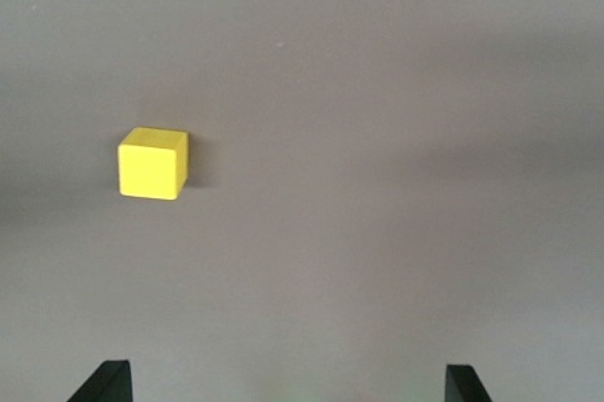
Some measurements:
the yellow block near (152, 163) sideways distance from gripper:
14.1 cm left
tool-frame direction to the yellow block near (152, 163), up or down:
up
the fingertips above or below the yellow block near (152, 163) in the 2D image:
below
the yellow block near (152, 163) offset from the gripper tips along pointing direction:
31.1 cm
